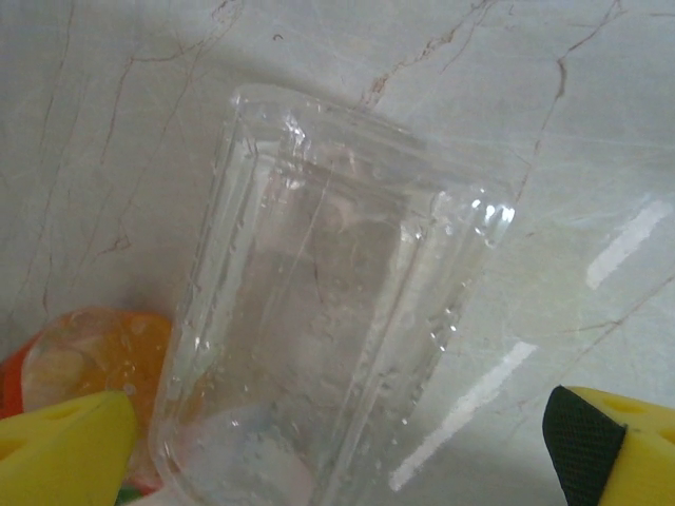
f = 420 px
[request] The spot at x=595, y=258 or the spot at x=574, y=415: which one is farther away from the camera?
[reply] the spot at x=595, y=258
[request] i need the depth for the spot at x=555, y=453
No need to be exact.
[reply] about 9 centimeters
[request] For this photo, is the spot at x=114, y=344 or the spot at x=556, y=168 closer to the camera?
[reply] the spot at x=556, y=168
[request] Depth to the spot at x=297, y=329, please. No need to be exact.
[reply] about 14 centimeters
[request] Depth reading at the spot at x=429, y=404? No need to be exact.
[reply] about 14 centimeters
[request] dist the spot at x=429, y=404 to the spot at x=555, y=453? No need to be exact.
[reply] about 5 centimeters
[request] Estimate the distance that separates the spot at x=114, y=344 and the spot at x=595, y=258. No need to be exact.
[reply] about 15 centimeters
